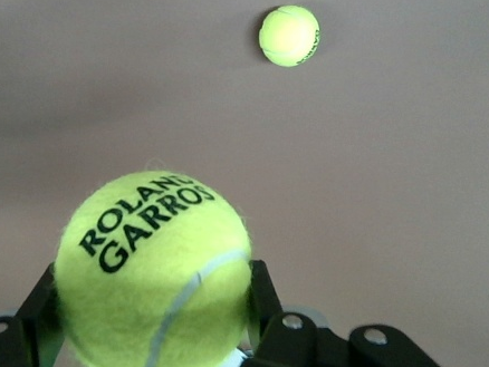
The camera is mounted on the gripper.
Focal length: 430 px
The breadth of the yellow-green tennis ball at (290, 27) is about 64 mm.
